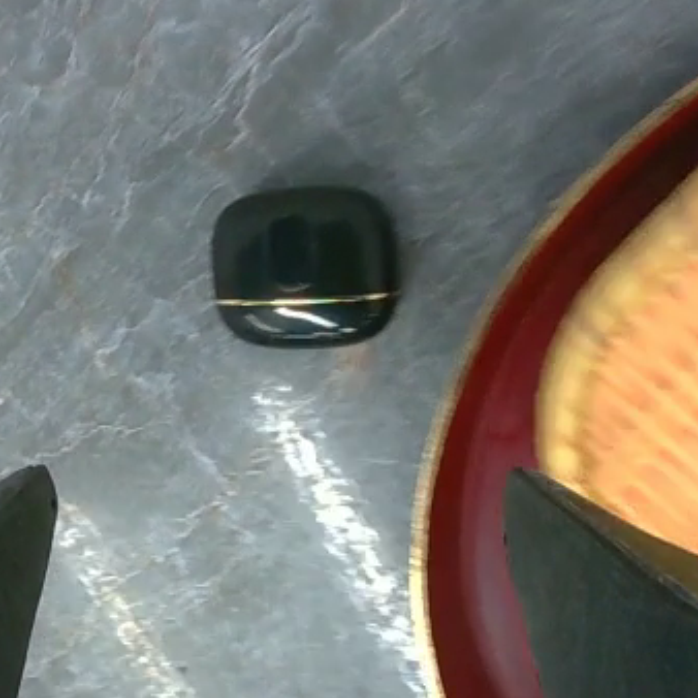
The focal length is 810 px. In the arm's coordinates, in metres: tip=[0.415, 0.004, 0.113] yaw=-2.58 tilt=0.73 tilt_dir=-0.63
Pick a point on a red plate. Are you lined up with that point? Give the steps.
Red plate: at (467, 614)
Where the gripper would land, going straight down: (383, 380)
Gap right in the picture ≈ 0.028 m
Gap up in the picture ≈ -0.070 m
Picture right, in the arm's axes = (cos(yaw), sin(yaw)) = (cos(-2.58), sin(-2.58)) = (-0.846, -0.533)
Picture up, in the arm's axes = (-sin(yaw), cos(yaw)) = (0.533, -0.846)
Move = gap right × picture right + gap up × picture up = 0.028 × (-0.846, -0.533) + (-0.070) × (0.533, -0.846) = (-0.061, 0.044) m
Goal = tip + move = (0.415, 0.004) + (-0.061, 0.044) = (0.354, 0.048) m
Length of the move = √((-0.061)² + 0.044²) = 0.075 m
Lined up (within 0.02 m)? 0.075 ≥ 0.02, so no
